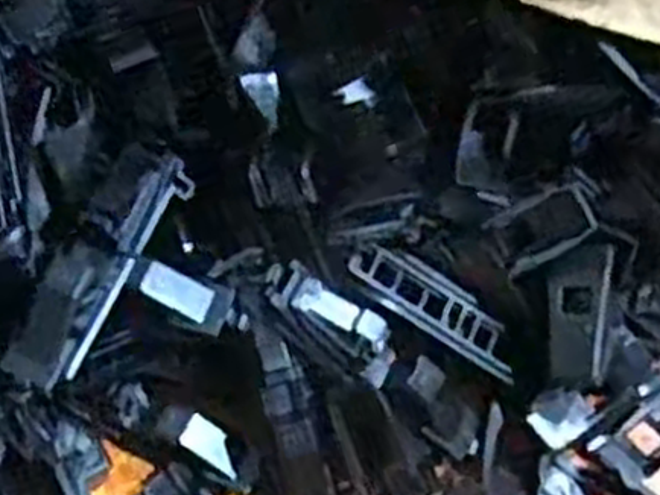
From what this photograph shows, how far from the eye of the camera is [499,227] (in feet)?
1.123

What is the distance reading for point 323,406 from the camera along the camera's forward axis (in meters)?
0.322

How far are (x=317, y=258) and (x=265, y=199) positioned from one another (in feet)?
0.100

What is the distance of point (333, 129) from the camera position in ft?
1.103

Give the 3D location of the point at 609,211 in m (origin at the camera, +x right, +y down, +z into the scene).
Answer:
(0.082, -0.011, 0.349)

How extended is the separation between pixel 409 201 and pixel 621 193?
6.3 centimetres

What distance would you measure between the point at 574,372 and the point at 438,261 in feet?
0.163

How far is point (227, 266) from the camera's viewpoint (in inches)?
12.59

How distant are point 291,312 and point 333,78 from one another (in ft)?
0.239

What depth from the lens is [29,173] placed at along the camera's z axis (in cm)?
30.9

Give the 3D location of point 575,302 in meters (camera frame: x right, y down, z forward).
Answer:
(0.070, 0.016, 0.339)

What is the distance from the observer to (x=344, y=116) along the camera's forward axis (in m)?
0.336

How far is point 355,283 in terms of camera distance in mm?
335

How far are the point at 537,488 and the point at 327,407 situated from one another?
68 mm

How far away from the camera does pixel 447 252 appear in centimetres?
34.6

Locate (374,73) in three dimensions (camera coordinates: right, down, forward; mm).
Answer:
(13, -52, 336)

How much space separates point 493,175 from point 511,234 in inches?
0.73

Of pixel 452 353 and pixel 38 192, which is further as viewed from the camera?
pixel 452 353

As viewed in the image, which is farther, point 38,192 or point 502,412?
point 502,412

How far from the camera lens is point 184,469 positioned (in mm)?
331
